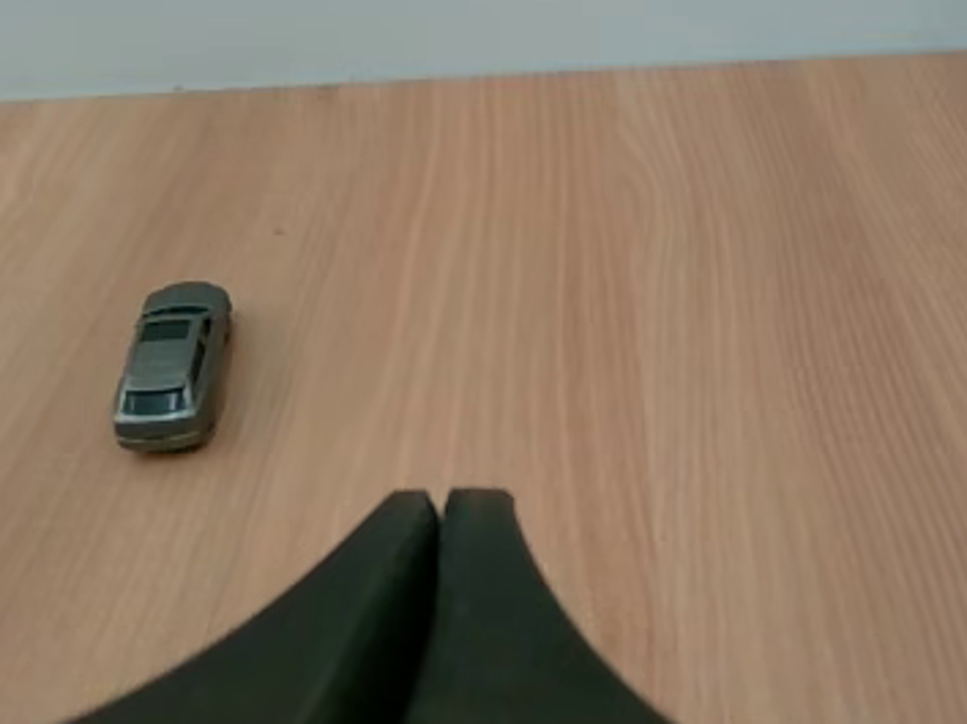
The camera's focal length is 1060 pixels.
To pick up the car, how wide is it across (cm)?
~2.8 centimetres
